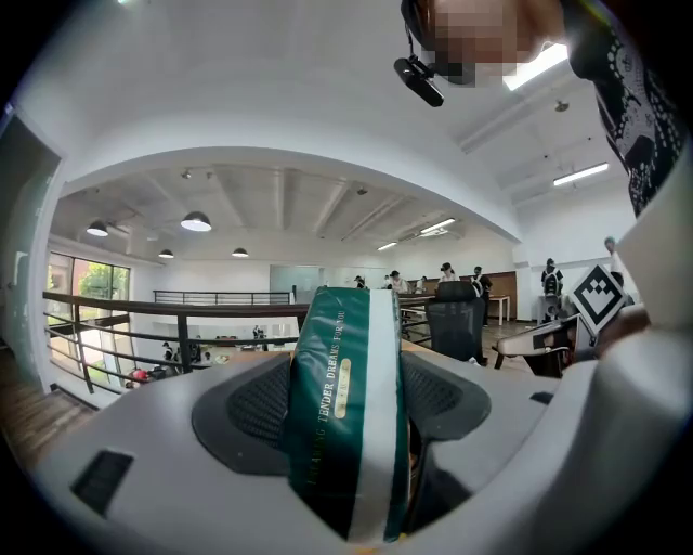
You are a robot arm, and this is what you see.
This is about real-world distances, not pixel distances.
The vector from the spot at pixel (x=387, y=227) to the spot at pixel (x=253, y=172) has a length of 14.8 ft.
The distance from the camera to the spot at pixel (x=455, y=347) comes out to 3.6 ft.
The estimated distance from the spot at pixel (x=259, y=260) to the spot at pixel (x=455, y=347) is 20.7 ft.
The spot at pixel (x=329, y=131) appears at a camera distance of 4.0 ft.
